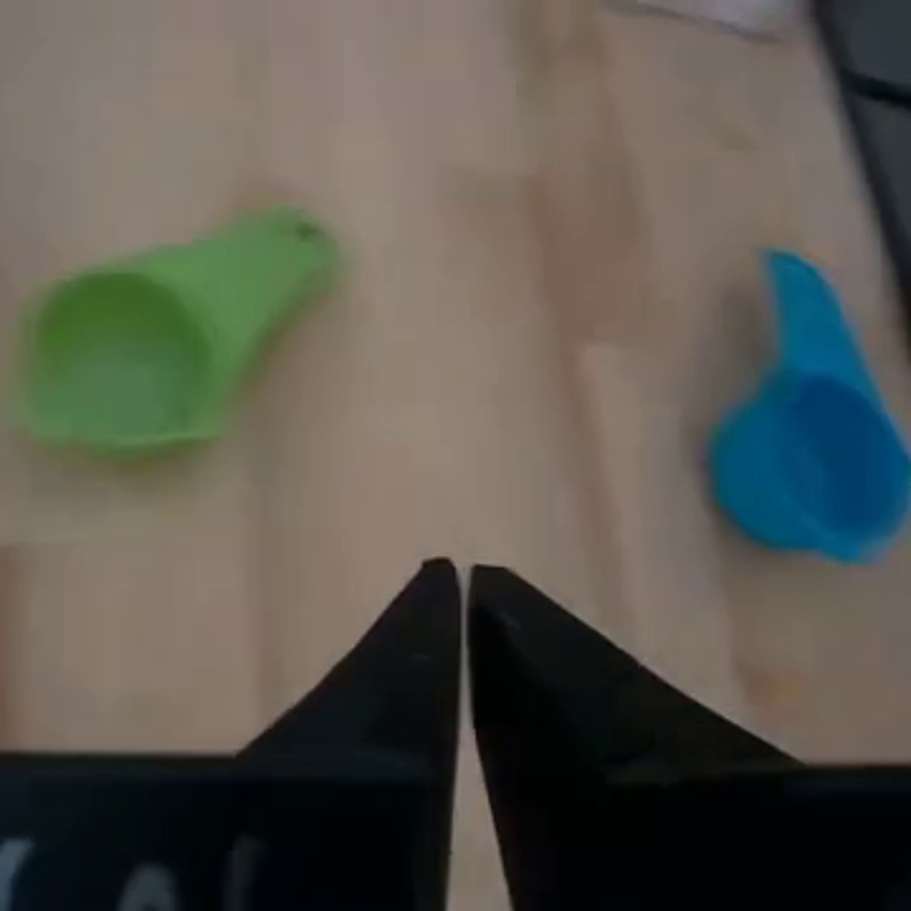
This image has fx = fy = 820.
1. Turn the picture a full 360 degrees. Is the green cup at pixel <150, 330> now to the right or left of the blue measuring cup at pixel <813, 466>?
Left
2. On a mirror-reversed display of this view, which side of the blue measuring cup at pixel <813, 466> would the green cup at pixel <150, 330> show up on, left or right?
Right
